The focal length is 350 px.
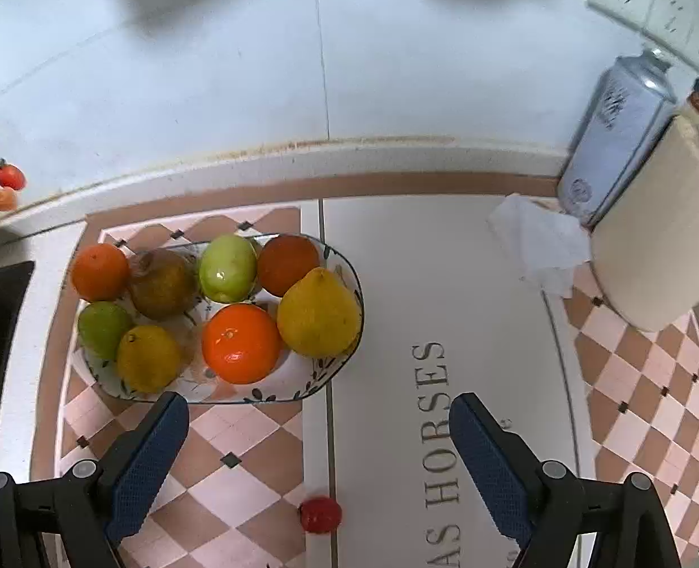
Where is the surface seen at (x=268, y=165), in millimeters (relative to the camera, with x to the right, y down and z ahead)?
(-91, -136, 376)

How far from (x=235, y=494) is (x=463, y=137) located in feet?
1.424

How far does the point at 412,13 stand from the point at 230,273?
0.284m

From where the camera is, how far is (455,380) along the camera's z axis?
0.286 meters

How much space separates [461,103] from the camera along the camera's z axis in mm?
330

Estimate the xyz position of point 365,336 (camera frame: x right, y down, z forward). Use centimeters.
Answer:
(1.5, 4.6, 30.6)

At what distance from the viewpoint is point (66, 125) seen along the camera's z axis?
0.879 feet

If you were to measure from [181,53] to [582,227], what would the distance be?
48.1 centimetres

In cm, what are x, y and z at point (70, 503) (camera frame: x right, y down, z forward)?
(-6.0, 4.8, 4.6)

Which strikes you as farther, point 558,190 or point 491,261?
point 558,190

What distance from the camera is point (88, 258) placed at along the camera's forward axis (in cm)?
26.0

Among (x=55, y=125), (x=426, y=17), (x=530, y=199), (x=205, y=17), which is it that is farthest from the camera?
(x=530, y=199)

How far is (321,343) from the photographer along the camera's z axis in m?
0.247

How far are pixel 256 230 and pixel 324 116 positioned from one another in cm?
14.3

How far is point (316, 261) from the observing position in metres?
0.289

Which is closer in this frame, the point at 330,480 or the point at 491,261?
the point at 330,480

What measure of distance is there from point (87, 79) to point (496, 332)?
476 mm

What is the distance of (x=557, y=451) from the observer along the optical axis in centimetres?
24.8

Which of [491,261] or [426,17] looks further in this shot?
[491,261]

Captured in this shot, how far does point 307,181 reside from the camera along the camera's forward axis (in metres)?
0.397

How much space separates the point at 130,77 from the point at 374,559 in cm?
48.4

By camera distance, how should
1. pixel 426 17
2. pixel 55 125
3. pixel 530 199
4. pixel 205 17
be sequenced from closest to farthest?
pixel 205 17 → pixel 426 17 → pixel 55 125 → pixel 530 199

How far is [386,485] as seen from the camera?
0.243 meters
